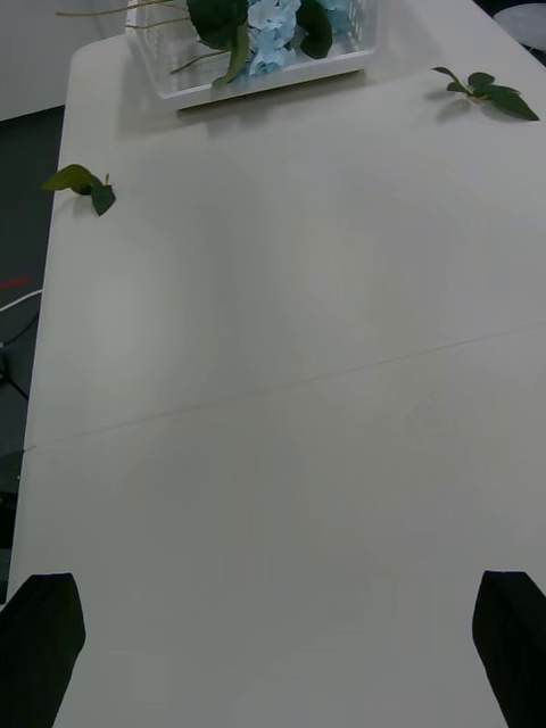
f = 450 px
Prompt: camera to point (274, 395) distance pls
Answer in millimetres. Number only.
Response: 420

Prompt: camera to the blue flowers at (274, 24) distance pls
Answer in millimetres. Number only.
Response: 598

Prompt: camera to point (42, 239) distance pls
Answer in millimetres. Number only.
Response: 1774

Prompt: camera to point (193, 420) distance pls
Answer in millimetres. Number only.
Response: 420

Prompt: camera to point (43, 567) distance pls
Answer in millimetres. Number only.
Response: 370

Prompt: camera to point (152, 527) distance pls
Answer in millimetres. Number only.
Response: 373

